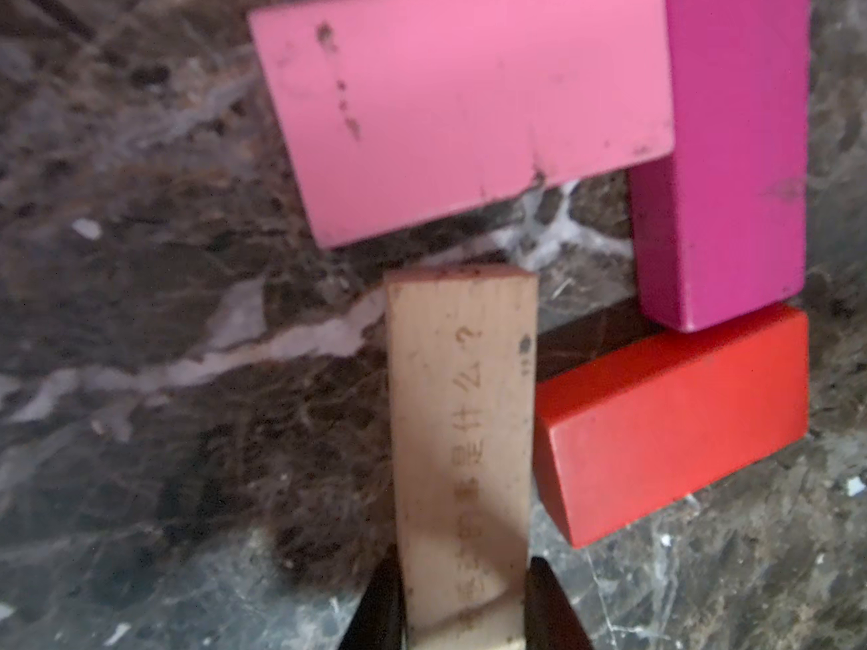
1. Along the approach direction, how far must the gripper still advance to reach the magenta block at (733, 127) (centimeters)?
2 cm or so.
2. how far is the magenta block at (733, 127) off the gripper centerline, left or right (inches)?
It comes to 2 in to the right.
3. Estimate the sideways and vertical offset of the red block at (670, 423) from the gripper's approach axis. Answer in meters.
It's 0.04 m to the right and 0.03 m up in the gripper's frame.
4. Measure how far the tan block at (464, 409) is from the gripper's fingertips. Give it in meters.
Something like 0.04 m.
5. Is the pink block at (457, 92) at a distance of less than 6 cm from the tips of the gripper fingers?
Nope
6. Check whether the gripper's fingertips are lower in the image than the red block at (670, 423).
Yep.
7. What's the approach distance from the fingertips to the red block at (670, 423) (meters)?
That'd be 0.01 m.
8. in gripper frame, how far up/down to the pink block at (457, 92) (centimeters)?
Go 9 cm up.
